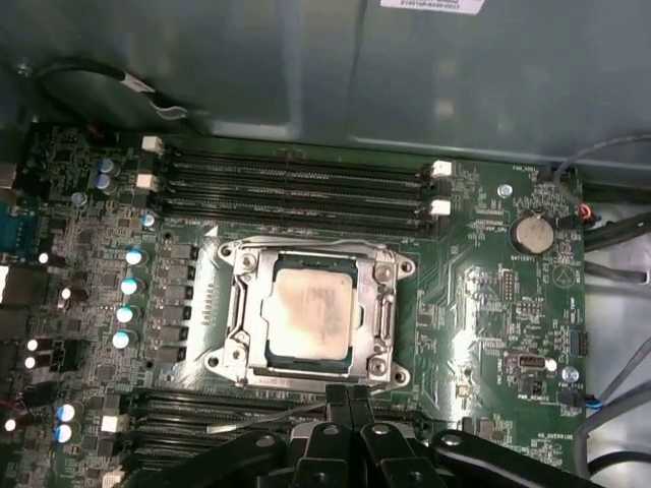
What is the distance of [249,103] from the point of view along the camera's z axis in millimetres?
191

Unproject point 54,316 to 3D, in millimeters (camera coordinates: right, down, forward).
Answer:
(-136, 35, 203)

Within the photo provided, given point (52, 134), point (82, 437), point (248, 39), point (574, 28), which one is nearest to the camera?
point (574, 28)

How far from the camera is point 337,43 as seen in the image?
0.461 feet

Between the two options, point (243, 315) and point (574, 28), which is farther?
point (243, 315)

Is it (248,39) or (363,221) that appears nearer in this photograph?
(248,39)

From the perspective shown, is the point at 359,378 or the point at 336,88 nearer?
the point at 336,88

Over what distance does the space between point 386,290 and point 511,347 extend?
7.1cm

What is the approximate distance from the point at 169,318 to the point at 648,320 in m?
0.26

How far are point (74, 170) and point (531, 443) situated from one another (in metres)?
0.28

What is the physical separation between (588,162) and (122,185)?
0.25 metres

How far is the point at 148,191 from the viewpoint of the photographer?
200 millimetres

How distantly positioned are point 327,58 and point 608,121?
127 mm

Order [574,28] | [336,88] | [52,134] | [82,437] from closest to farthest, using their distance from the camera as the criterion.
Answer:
1. [574,28]
2. [336,88]
3. [82,437]
4. [52,134]

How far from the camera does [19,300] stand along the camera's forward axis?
0.19 metres

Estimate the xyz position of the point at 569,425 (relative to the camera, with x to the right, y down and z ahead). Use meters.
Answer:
(0.124, 0.089, 0.201)

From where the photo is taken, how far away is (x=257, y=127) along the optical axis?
21.5 cm

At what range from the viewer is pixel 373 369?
0.646ft

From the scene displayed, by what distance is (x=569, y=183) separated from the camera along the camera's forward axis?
8.64 inches

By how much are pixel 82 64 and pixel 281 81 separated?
0.08 m

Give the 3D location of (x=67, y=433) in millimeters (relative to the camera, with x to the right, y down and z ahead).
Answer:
(-120, 87, 187)

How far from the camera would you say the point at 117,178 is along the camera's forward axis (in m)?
0.21

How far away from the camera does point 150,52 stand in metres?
0.16
